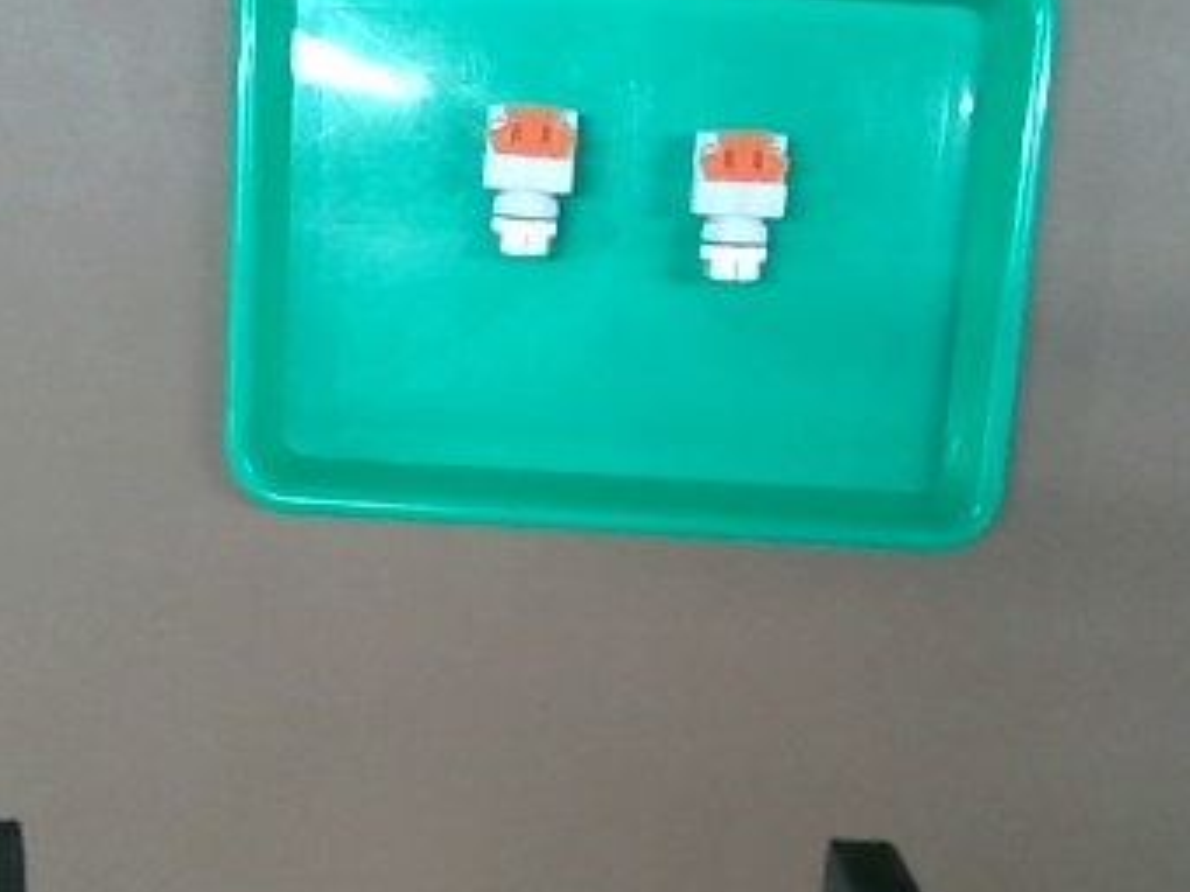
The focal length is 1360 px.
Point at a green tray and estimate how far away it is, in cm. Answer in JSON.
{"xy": [435, 379], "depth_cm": 60.6}
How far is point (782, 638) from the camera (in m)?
0.622
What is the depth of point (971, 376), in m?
0.588
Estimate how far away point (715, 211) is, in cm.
56.0
